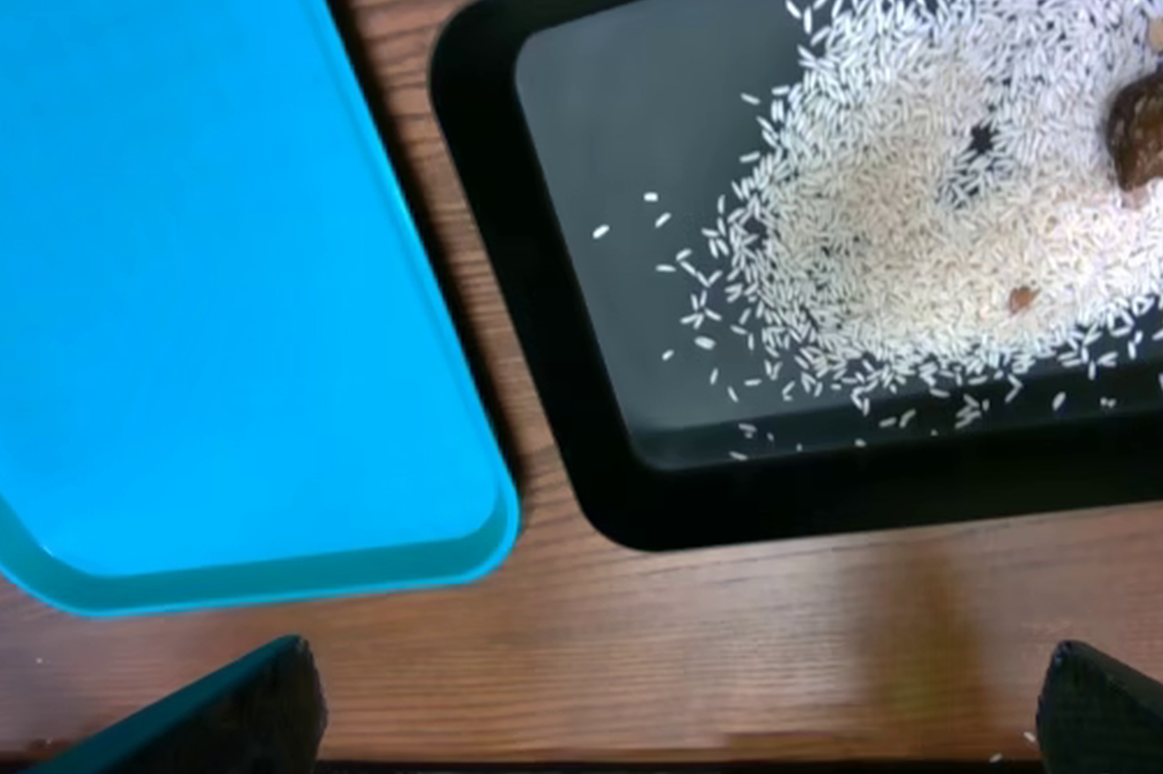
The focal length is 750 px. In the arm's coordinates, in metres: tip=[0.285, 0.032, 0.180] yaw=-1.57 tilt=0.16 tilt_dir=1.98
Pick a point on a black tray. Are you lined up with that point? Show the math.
Black tray: pixel (645, 429)
Going straight down, the gripper lands at: (761, 253)
Offset right in the image ≈ -0.041 m
Offset up in the image ≈ -0.074 m
Image right, in the arm's axes = (cos(yaw), sin(yaw)) = (cos(-1.57), sin(-1.57)) = (0.001, -1.000)
Image up, in the arm's axes = (-sin(yaw), cos(yaw)) = (1.000, 0.001)
Move = offset right × image right + offset up × image up = -0.041 × (0.001, -1.000) + (-0.074) × (1.000, 0.001) = (-0.074, 0.041) m
Goal = tip + move = (0.285, 0.032) + (-0.074, 0.041) = (0.211, 0.073) m
Distance to move = √((-0.074)² + 0.041²) = 0.085 m
Lined up (within 0.02 m)? 0.085 ≥ 0.02, so no
